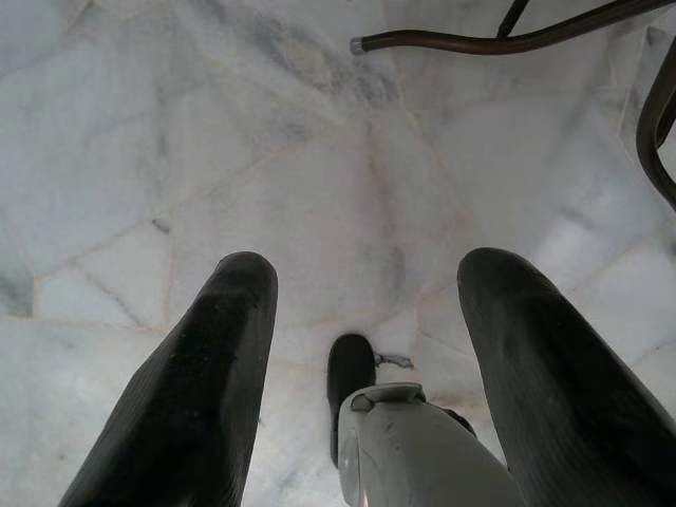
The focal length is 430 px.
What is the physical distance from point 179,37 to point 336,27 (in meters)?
0.260

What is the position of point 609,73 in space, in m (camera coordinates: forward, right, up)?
(0.750, 0.466, 0.310)

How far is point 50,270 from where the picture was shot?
2.145 feet

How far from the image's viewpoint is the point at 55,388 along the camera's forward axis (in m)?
0.640

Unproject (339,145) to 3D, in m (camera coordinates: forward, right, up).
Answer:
(0.696, -0.004, 0.171)

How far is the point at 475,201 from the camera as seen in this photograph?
2.295 ft

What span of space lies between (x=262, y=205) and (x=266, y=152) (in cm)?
8.6

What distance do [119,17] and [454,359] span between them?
77.5cm

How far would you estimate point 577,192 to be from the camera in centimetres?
71.7

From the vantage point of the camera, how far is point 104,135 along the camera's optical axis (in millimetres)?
683

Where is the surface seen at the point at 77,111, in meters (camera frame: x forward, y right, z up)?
(0.686, -0.423, 0.223)

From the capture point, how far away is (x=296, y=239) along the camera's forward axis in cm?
67.4

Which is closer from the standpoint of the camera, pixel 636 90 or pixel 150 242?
pixel 150 242

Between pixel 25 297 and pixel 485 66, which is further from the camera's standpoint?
pixel 485 66

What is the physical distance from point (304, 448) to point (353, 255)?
0.981 feet

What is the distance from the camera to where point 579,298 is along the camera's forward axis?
69.4 centimetres

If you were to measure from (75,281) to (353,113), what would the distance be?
1.657 feet

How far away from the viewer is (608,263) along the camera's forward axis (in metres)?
0.705

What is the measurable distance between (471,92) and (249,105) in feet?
1.207

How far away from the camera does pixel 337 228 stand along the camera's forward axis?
67.9cm
